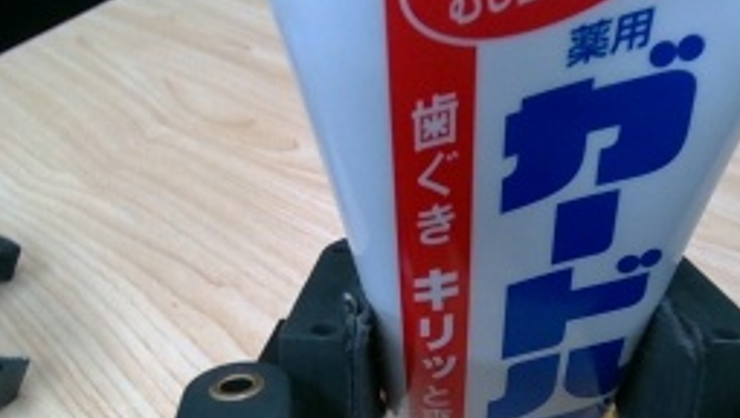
Say the depth of the spot at pixel (x=277, y=108).
41.5 centimeters
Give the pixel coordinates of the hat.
No hat in this image
Range to the white toothpaste tube located at (x=529, y=178)?
6.0 centimeters
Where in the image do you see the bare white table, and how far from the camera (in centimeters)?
No bare white table in this image
Distance between the spot at pixel (x=442, y=355) and the spot at pixel (x=111, y=4) please
57.4 centimeters
